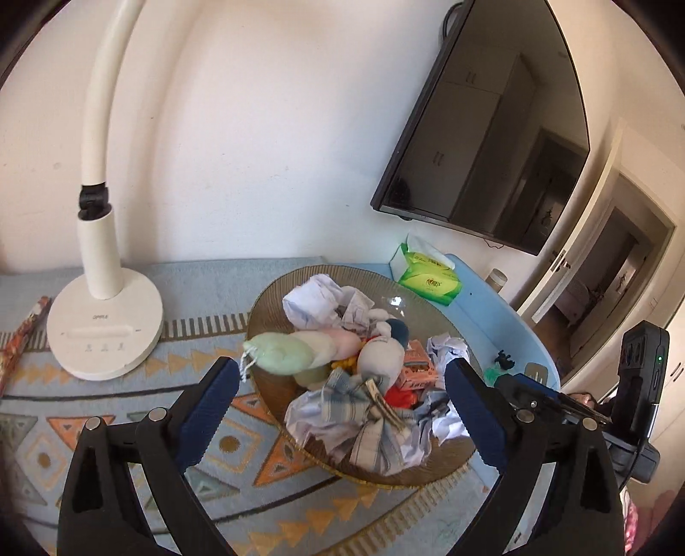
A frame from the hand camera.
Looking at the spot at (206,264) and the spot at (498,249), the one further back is the spot at (498,249).
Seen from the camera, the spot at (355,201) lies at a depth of 41.3 cm.
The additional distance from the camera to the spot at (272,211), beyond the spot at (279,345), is 17.8 cm.
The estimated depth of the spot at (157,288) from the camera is 27.6 cm.
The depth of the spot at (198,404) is 7.0 cm.
